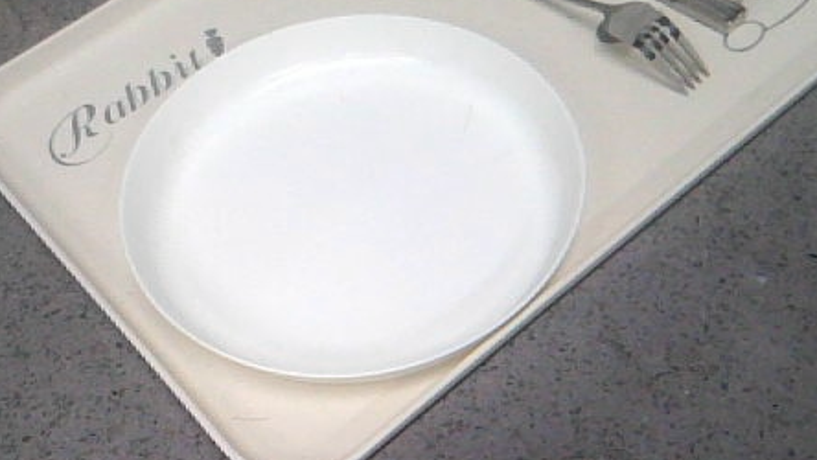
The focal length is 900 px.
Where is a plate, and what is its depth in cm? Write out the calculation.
Pixel: (352, 195)
Endpoints: (122, 197), (582, 197)
Size in the image = 582 − 122 = 460 px
Physical size ≈ 18.2 cm
Depth = focal length × physical size / size in the image = 900 × 18.2 / 460 = 35.6 cm
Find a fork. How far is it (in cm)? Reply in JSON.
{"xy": [633, 24], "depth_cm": 40.3}
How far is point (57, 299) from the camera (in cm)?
36.8
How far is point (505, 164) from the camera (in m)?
0.371
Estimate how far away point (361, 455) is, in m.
0.309
